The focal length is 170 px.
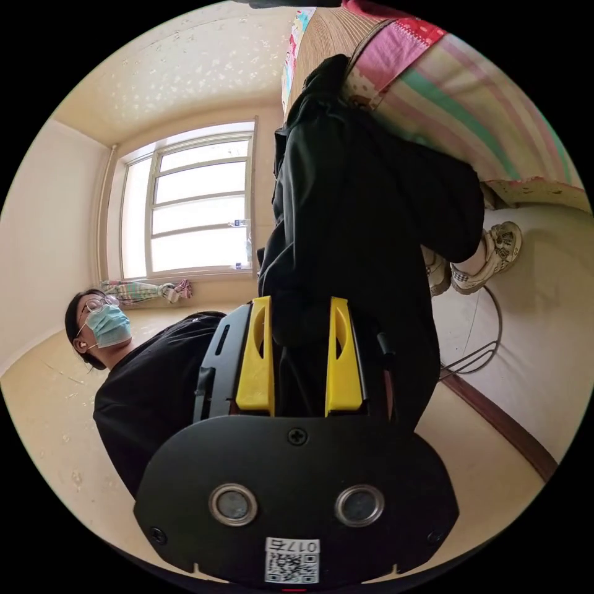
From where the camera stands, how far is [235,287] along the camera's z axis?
192.8 cm

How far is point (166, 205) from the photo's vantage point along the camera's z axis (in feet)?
5.527

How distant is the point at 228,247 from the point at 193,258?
0.490 metres

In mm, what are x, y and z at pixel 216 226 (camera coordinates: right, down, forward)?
(-989, -954, 1870)

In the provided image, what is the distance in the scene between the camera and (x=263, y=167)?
1.558 metres

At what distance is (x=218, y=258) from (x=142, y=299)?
1.128 meters

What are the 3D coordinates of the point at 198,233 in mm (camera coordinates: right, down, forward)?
(-1227, -889, 1866)

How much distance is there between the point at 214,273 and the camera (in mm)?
1916

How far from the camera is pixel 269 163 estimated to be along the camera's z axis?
1.538 meters

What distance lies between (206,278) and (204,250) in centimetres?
40.5

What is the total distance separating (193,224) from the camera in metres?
1.828

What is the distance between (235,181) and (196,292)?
1.456 m

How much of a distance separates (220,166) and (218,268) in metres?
1.360

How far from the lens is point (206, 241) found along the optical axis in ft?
6.238

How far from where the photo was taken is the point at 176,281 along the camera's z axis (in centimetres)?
183.3

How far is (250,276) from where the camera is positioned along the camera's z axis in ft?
6.305

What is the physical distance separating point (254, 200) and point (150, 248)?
1.592m

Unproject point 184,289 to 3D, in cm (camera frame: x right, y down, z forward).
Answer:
(-128.4, -17.4, 172.6)
